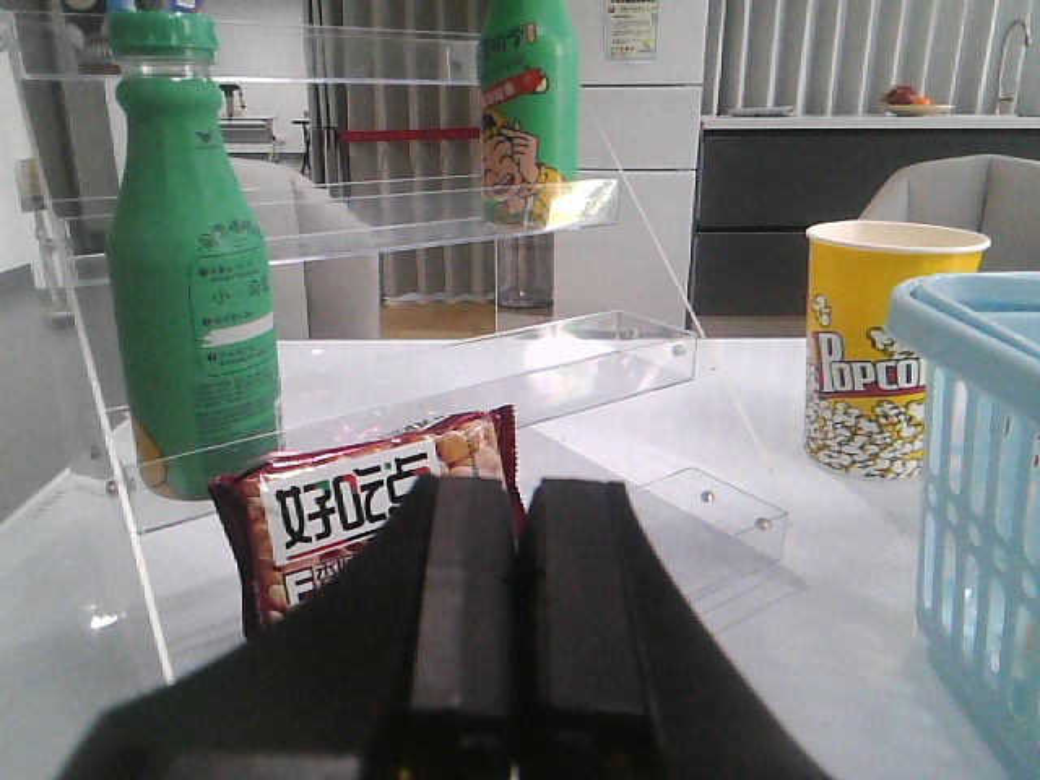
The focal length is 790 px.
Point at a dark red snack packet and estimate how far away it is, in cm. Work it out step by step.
Location: (301, 512)
Edge pixels: (234, 555), (514, 444)
Apparent size = sqrt((514 - 234)**2 + (555 - 444)**2) = 301 px
True size ~ 13.7 cm
Distance = focal length * true size / apparent size = 790 * 13.7 / 301 = 36.0 cm
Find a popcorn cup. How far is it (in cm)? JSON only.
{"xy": [865, 381], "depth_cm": 57.4}
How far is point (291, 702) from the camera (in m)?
0.064
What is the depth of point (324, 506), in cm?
33.4
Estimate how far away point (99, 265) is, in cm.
36.6
